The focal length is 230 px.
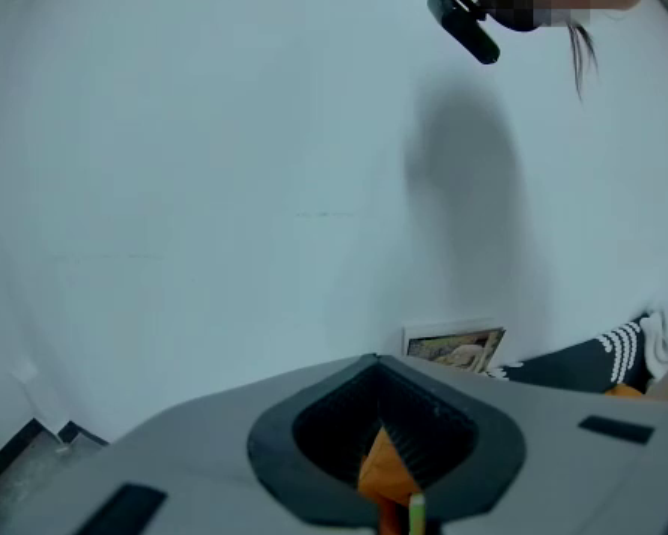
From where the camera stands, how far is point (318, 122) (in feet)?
1.047

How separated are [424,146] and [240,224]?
1.106ft

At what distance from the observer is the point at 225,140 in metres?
0.332

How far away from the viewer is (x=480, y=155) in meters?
0.317

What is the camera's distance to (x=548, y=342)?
1.419ft

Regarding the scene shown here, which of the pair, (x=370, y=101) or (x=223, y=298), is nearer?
(x=370, y=101)

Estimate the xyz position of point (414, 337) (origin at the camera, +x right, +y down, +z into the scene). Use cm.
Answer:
(14.9, 13.8, 40.8)

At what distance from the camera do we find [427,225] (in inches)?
14.20

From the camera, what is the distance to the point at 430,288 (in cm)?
39.4

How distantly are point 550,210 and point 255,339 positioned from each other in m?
0.669

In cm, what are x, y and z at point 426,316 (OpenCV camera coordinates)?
(17.5, 10.0, 41.2)

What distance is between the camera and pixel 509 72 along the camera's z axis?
25.8 cm

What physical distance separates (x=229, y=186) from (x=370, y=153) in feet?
0.785

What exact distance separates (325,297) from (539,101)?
597 mm

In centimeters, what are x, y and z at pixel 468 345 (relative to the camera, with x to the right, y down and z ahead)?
(26.4, 16.6, 39.9)

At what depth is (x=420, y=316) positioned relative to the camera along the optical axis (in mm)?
412

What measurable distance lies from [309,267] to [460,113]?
383mm

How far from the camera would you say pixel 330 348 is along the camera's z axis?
43.8cm

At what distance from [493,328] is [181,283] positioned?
62.6 centimetres

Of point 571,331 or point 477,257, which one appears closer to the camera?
point 477,257

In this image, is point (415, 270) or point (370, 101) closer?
point (370, 101)
